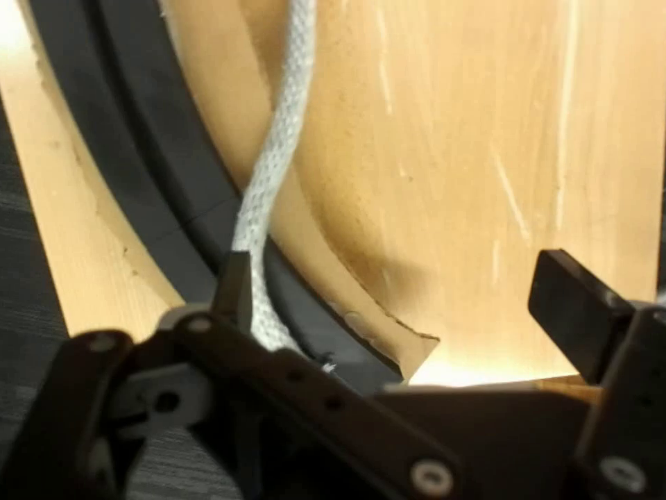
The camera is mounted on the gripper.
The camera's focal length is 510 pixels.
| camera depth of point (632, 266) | 41 cm. |
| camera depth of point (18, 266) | 134 cm. |
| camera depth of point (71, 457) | 7 cm. |
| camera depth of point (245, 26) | 33 cm. |
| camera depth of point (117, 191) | 31 cm. |
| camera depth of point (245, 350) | 10 cm. |
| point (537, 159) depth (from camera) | 39 cm. |
